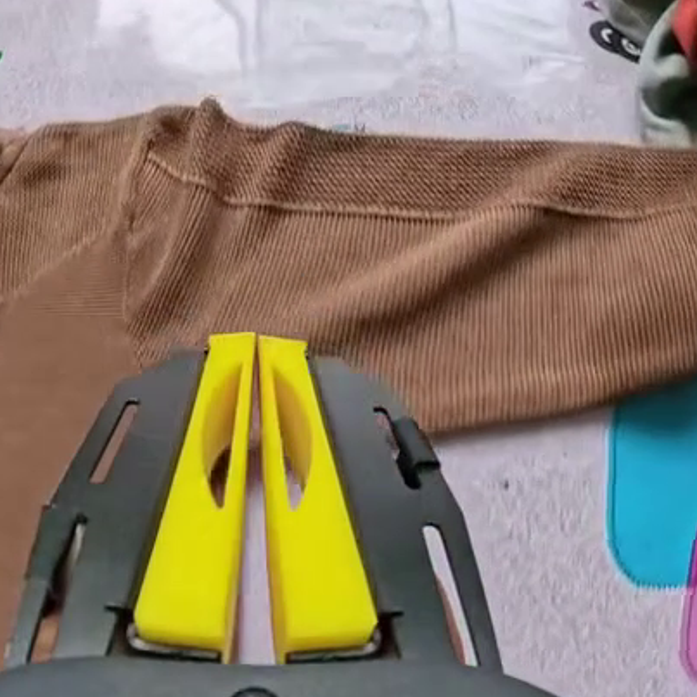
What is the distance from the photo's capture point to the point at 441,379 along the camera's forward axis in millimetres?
254

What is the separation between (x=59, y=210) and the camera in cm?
28.3

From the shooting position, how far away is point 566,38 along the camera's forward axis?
29.1 centimetres

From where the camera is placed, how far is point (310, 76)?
295mm

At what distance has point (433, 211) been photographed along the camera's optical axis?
10.66 inches

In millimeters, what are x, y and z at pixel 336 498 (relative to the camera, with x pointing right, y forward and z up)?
(-2, 79, -25)

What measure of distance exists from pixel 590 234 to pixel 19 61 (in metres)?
0.478

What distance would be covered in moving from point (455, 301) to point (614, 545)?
0.161 metres

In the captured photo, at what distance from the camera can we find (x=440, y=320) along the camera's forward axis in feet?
0.843

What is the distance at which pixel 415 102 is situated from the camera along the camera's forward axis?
11.30 inches

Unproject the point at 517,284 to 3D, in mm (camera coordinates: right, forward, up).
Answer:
(93, 258, 34)

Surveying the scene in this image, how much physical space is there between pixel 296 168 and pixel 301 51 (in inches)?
4.06

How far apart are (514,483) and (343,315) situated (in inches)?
5.02

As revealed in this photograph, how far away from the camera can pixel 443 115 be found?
0.285 m

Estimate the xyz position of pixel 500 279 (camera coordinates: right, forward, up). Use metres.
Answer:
(0.084, 0.259, 0.037)

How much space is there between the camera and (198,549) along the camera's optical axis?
0.066 metres

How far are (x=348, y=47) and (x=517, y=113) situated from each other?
122mm

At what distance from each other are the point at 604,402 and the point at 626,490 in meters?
0.051
